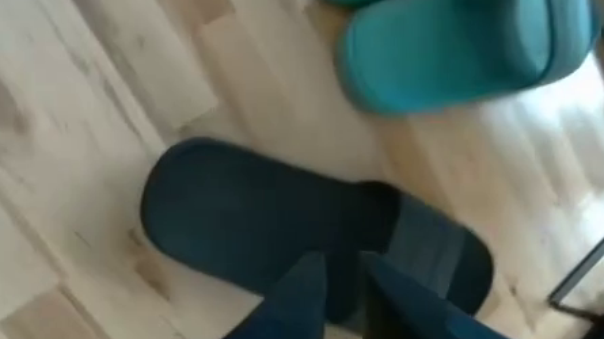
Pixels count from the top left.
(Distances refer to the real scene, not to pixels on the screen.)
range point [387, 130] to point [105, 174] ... 19.9 centimetres.
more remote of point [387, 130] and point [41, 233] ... Point [387, 130].
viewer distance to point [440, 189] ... 35.2 centimetres.
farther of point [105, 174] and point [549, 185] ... Point [549, 185].
